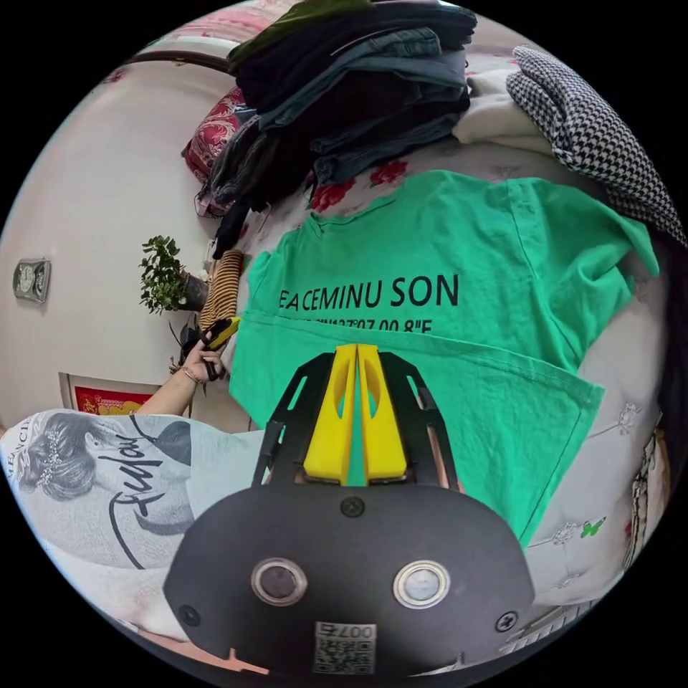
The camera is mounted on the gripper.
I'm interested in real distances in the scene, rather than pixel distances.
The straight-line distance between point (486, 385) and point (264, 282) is 457 millimetres.
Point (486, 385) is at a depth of 155 millimetres.
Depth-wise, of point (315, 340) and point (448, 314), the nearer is point (448, 314).
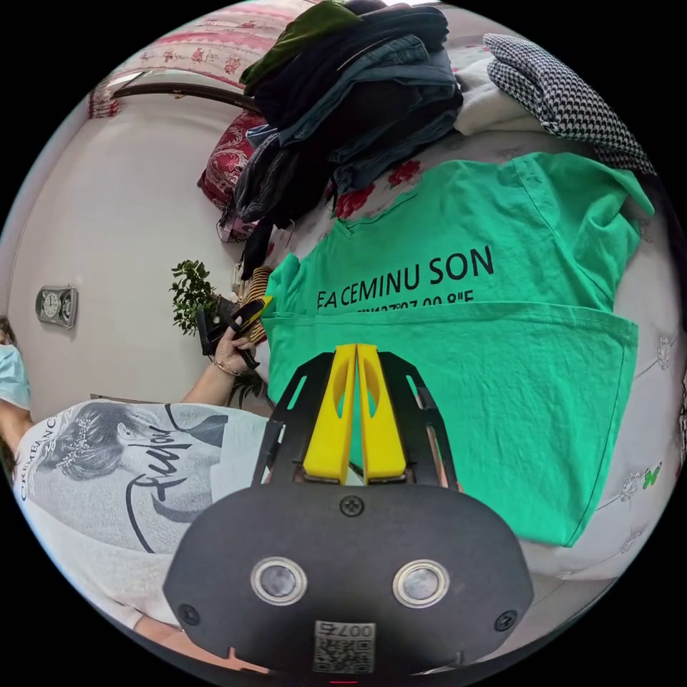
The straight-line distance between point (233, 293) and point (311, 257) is 1031 millimetres.
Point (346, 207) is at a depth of 407 millimetres.
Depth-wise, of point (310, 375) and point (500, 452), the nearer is point (310, 375).
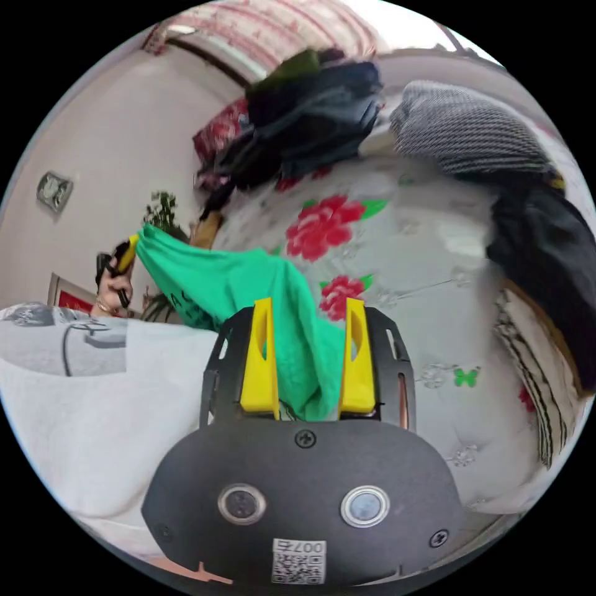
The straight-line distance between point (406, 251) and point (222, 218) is 854 millimetres.
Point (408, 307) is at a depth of 199 millimetres.
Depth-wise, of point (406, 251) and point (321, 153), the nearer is point (406, 251).
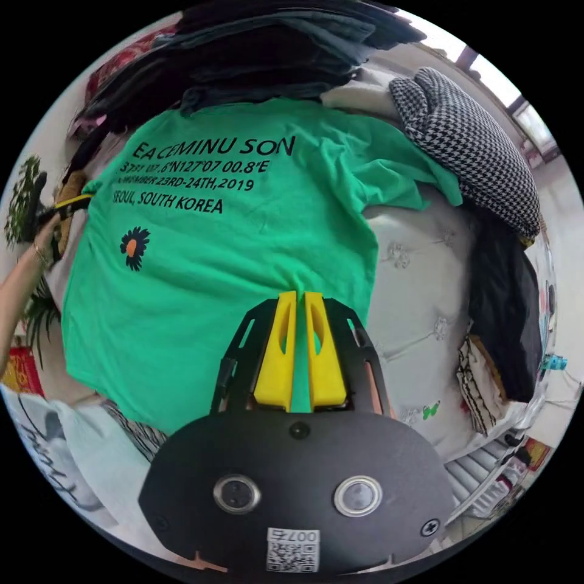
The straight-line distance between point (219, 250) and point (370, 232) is 160 millimetres.
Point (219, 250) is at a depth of 166 millimetres.
